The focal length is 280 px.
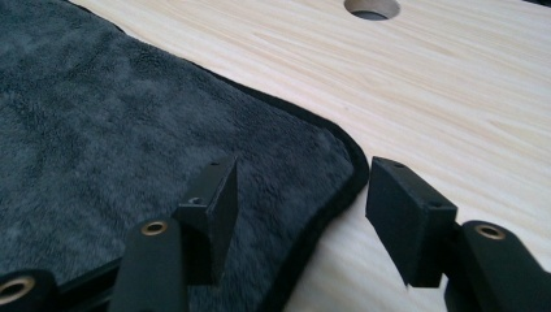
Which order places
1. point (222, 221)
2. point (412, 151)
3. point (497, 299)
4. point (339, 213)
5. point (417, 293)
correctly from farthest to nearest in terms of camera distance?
point (412, 151) > point (339, 213) > point (417, 293) > point (222, 221) > point (497, 299)

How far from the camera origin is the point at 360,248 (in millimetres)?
131

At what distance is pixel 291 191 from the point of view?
0.144 meters

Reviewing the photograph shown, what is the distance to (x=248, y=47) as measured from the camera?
0.218 metres

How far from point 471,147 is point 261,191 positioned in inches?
4.90

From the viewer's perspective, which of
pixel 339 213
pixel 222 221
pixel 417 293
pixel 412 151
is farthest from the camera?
pixel 412 151

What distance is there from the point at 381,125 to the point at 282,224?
8.9cm

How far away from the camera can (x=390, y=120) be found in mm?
175

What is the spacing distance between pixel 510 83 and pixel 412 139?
0.307 feet

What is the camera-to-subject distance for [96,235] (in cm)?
12.8

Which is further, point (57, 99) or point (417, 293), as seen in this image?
point (57, 99)

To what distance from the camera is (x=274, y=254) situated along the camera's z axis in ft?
0.417

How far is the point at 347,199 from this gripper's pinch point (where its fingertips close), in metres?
0.044

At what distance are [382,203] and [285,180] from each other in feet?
0.210

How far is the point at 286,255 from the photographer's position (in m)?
0.127

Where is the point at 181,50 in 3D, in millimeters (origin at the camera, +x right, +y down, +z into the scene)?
(-72, -82, 218)

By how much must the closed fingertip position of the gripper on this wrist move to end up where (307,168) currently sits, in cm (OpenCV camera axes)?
(0.9, 0.0, 4.0)

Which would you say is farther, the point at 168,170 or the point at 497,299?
the point at 168,170

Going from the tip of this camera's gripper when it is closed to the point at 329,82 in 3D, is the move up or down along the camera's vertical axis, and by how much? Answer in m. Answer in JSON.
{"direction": "up", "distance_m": 0.057}

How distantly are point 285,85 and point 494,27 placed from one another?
18.7 cm

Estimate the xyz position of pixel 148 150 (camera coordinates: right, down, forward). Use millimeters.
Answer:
(-70, -3, 157)

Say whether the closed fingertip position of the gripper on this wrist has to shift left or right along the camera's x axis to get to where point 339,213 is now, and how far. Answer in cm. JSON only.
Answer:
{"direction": "right", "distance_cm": 2.3}

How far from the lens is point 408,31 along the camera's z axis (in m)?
0.229

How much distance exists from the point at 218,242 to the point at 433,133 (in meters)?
0.148

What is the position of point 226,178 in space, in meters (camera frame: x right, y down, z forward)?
(-0.015, 0.007, 0.087)

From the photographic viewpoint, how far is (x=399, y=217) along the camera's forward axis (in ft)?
0.265

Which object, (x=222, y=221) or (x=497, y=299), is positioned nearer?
(x=497, y=299)
